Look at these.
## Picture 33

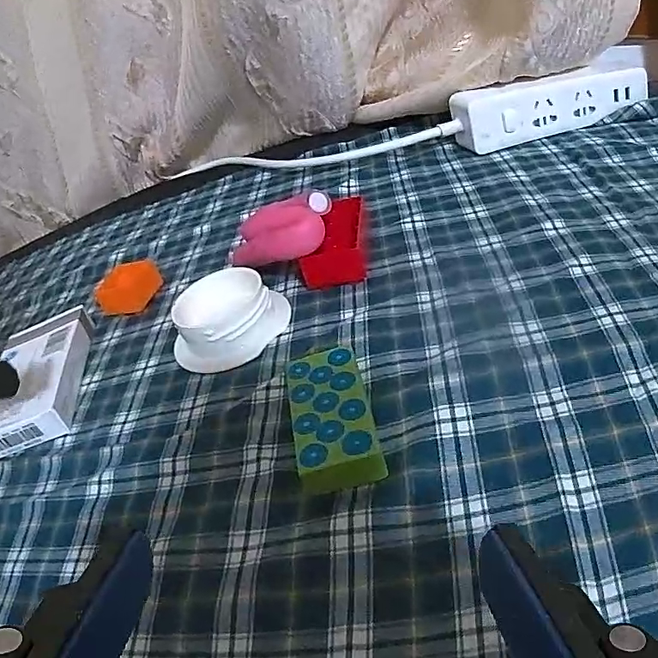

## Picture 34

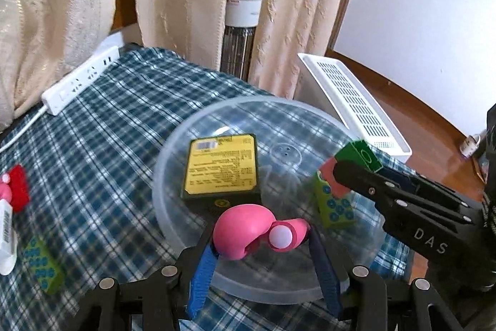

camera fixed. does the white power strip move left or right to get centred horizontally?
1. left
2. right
2. right
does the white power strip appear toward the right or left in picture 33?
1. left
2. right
2. right
